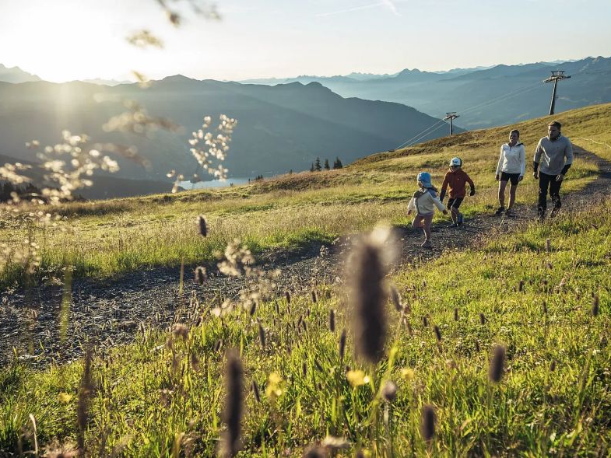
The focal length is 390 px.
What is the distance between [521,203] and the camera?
18814 mm

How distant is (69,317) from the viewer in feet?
25.0

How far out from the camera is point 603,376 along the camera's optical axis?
322 cm

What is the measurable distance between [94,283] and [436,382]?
31.6 ft

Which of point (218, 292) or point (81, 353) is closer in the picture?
point (81, 353)

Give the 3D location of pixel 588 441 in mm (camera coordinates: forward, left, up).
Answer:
(2532, -1827, -1375)

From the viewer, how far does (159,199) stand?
40.2m

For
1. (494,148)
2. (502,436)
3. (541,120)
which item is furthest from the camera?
(541,120)

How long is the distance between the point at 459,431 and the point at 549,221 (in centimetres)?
1119

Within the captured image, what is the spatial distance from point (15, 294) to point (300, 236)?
8.65 metres

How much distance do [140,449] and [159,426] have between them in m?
0.27

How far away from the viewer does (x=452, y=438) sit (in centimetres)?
256

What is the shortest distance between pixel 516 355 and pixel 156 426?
335 centimetres

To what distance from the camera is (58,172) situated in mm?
3579

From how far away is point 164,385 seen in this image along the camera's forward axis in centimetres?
381

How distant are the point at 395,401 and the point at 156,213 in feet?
100

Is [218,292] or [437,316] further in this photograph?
[218,292]

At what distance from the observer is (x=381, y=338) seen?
4.45 ft

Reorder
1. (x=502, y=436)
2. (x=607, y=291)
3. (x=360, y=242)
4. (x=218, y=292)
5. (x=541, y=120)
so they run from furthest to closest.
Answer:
(x=541, y=120) → (x=218, y=292) → (x=607, y=291) → (x=502, y=436) → (x=360, y=242)

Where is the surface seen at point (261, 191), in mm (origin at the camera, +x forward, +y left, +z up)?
(44269, 4971, 4253)

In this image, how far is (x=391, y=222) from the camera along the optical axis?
15853mm

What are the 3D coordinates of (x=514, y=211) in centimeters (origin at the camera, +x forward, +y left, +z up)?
(1677, -898, 73)

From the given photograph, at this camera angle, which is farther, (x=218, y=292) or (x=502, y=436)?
(x=218, y=292)
